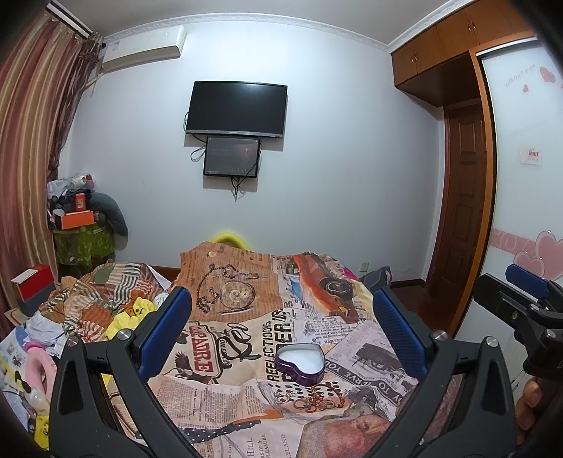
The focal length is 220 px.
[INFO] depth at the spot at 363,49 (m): 1.45
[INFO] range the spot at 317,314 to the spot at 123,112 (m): 2.01
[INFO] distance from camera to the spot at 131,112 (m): 1.28
